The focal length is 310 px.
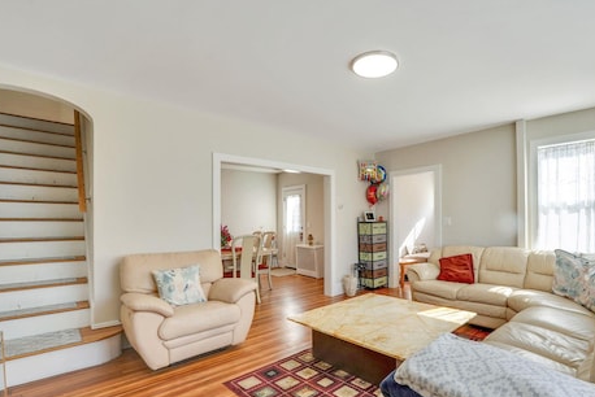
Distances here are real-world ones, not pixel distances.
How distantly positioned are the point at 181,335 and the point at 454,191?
3949 mm

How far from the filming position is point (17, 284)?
10.7 feet

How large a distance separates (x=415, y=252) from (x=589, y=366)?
211 inches

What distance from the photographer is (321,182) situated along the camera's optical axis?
676 cm

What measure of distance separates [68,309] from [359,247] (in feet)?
12.7

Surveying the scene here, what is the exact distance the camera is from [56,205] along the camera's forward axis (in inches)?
158

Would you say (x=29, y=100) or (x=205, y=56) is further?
(x=29, y=100)

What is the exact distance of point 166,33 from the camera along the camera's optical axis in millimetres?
2268

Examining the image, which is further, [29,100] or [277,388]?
[29,100]

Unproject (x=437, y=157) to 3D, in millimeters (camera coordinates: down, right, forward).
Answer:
(-633, 2243, 4639)

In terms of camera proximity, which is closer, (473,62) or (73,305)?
(473,62)

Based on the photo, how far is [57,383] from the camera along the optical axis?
259cm

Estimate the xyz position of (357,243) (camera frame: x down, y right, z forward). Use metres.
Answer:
(0.81, 1.13, 5.34)

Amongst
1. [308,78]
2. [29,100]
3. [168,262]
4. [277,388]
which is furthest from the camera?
[29,100]

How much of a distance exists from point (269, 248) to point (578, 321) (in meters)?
4.78

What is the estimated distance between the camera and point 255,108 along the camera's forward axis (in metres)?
3.59

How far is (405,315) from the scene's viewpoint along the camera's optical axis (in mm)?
2466

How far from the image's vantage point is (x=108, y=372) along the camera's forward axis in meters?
2.71

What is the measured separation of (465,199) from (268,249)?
354 cm

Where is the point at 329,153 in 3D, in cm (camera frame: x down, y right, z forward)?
(-69, 58, 500)

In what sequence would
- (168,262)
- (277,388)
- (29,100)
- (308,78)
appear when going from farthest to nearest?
(29,100)
(168,262)
(308,78)
(277,388)

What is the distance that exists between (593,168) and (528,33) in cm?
228

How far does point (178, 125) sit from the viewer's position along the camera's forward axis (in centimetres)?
370
